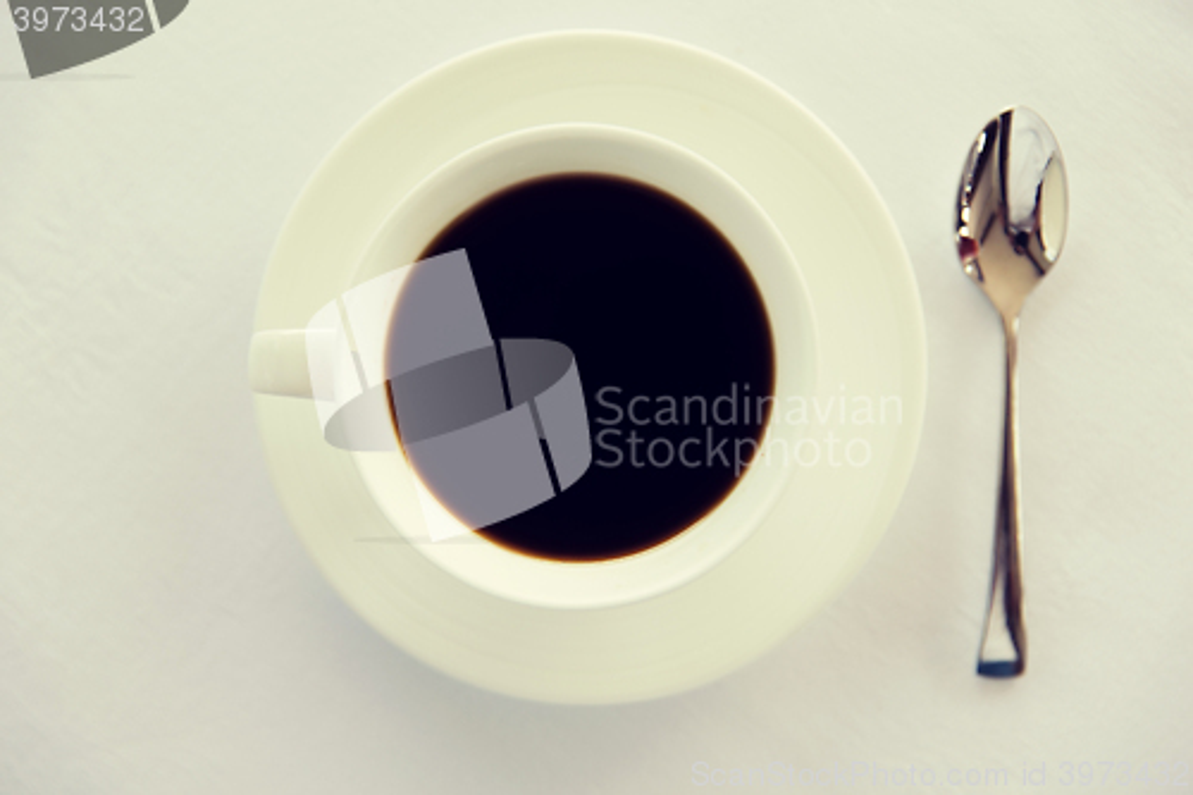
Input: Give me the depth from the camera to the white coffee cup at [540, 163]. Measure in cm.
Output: Estimated at 21.0 cm.
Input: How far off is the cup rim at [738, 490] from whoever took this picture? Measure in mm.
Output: Maybe 217 mm.
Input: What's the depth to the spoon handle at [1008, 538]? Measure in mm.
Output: Roughly 248 mm from the viewpoint.
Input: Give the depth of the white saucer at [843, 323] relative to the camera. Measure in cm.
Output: Around 22.5 cm.
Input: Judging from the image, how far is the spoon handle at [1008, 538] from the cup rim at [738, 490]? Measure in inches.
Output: Around 3.1 in, point to point.
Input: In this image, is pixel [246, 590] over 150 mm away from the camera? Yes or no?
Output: Yes.
